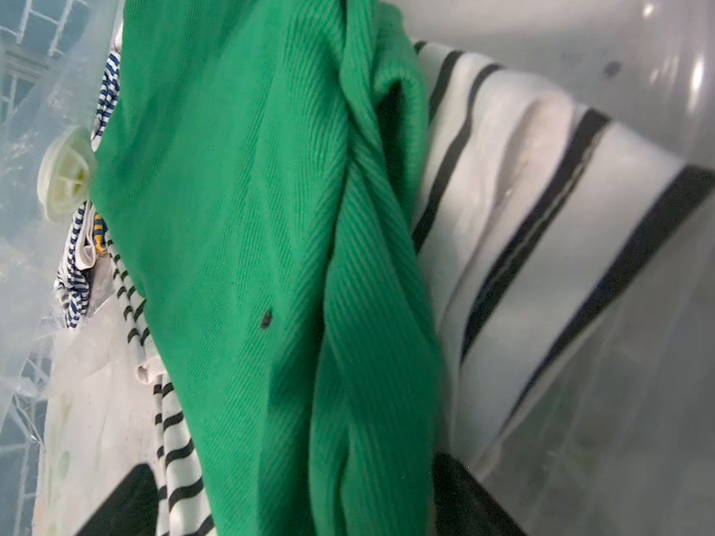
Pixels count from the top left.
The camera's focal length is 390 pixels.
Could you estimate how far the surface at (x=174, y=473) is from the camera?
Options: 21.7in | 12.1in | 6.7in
6.7in

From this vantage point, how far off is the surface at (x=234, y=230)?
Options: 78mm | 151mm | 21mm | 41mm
151mm

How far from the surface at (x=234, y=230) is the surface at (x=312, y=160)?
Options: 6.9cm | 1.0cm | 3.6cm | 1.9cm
6.9cm

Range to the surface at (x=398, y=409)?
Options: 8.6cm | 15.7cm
8.6cm

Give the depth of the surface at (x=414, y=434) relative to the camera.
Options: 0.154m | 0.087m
0.087m

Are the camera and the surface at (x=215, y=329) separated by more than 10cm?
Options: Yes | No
Yes

